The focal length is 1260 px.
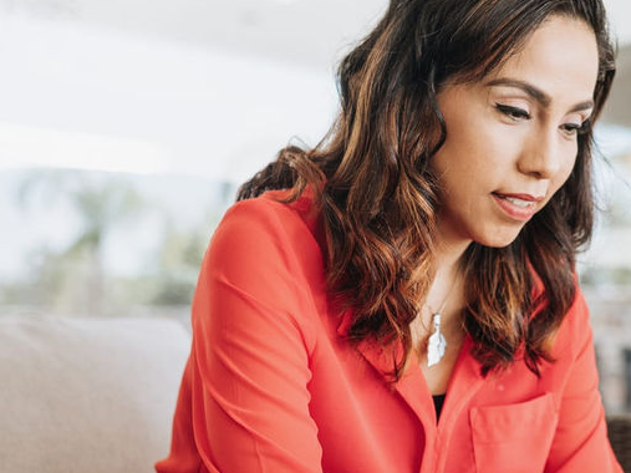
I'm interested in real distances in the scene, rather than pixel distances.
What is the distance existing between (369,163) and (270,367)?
0.85 ft

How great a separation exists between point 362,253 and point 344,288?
0.14ft

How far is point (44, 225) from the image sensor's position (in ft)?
7.82

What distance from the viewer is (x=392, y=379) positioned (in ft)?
4.38

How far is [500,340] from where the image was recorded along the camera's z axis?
1.43 meters

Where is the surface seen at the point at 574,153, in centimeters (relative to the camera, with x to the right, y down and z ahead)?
(27, -9, 129)

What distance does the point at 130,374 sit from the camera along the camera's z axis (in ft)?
5.71

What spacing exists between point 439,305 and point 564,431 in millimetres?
220

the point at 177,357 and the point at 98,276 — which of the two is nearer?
the point at 177,357

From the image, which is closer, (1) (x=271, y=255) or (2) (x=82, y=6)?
(1) (x=271, y=255)

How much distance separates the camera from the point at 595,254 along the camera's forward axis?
9.62 ft

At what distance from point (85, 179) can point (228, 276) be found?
1.20 m

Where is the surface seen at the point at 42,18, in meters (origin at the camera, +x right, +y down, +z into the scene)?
(-0.48, -0.39, 2.40)

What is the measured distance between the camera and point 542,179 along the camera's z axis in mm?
1299

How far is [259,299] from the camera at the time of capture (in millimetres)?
1246

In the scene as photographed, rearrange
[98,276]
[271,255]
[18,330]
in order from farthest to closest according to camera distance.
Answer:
1. [98,276]
2. [18,330]
3. [271,255]

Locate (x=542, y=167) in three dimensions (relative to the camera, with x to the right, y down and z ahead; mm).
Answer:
(231, -72, 1282)

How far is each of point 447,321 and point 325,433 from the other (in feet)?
0.80

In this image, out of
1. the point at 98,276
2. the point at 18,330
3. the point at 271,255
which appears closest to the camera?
the point at 271,255

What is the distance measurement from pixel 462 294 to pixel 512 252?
82 mm

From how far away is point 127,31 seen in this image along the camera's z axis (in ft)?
8.11

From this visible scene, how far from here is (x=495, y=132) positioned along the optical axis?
129 cm

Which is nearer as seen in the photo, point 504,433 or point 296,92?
point 504,433
